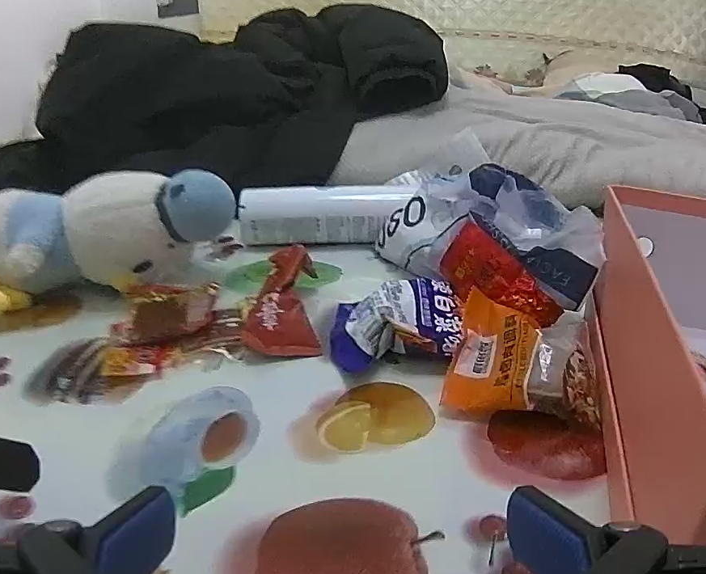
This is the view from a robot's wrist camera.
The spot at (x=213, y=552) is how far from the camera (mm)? About 264 millimeters
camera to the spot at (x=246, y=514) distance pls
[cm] About 29.0 centimeters
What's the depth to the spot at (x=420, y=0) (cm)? About 176.8 centimeters
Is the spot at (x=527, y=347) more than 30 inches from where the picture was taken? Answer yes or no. No
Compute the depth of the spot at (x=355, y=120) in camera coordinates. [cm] About 76.9 centimeters
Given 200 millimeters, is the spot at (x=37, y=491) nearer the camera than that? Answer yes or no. No
